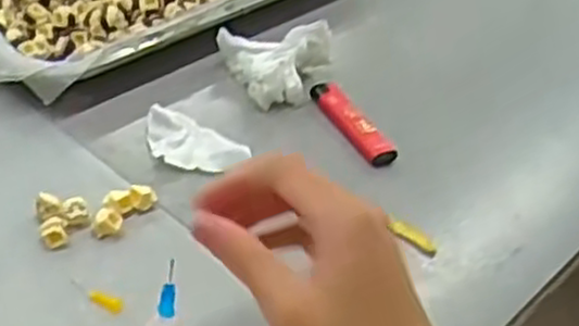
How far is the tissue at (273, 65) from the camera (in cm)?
55.9
